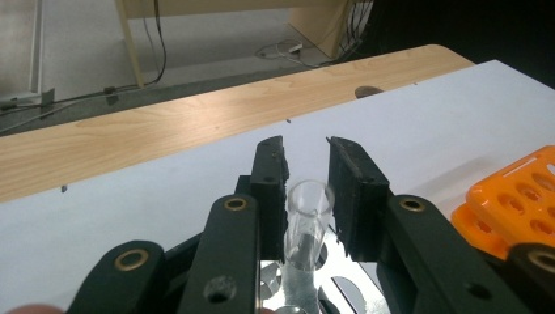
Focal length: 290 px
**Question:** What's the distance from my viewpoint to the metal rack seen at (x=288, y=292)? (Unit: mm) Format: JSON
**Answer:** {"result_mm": 93}

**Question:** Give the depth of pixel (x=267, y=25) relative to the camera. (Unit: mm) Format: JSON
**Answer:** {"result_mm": 2097}

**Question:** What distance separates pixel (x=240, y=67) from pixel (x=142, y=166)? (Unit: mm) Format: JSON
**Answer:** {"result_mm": 1515}

